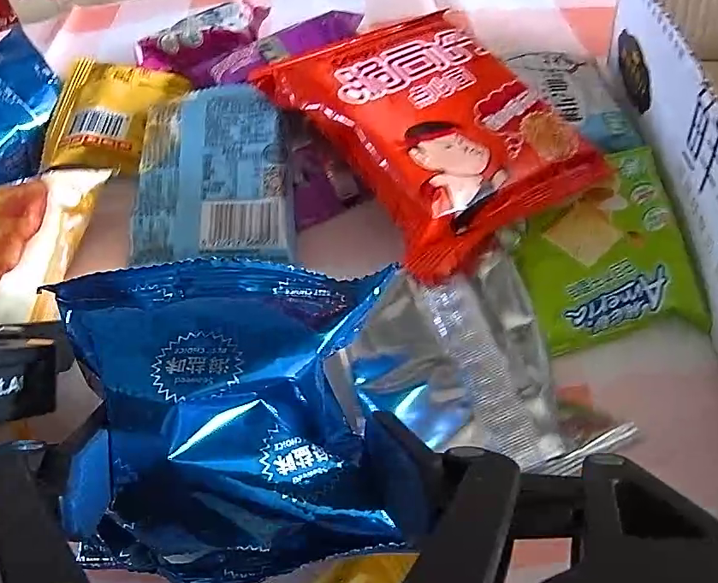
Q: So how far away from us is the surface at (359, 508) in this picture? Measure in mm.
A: I'd estimate 121 millimetres.
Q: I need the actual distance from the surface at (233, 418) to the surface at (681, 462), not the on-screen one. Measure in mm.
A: It's about 143 millimetres.
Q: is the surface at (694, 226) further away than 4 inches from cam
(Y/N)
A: Y.
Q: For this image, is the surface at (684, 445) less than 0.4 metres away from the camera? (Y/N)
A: Y.
